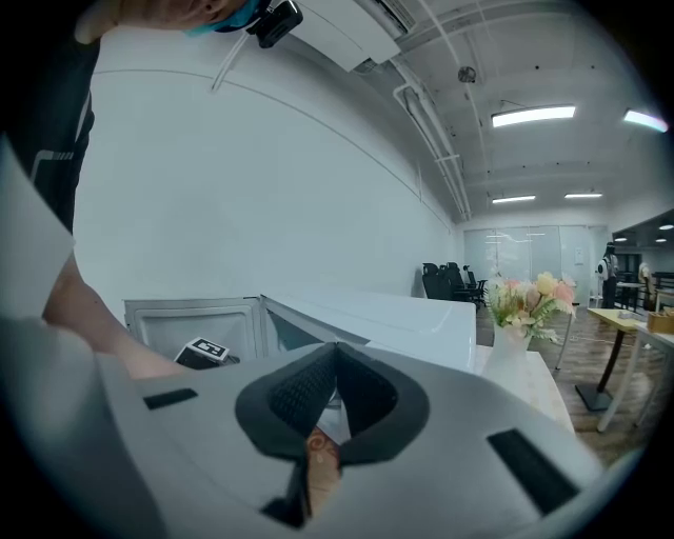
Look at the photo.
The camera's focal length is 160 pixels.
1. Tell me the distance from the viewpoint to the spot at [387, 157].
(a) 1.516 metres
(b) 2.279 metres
a
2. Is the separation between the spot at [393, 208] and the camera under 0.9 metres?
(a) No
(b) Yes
a
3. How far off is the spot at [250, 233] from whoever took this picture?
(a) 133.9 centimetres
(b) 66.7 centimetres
b
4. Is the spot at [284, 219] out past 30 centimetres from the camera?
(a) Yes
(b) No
a
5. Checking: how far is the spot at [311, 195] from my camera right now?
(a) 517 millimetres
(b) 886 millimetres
b
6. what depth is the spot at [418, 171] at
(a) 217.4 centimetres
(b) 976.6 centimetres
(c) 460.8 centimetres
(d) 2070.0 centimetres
a
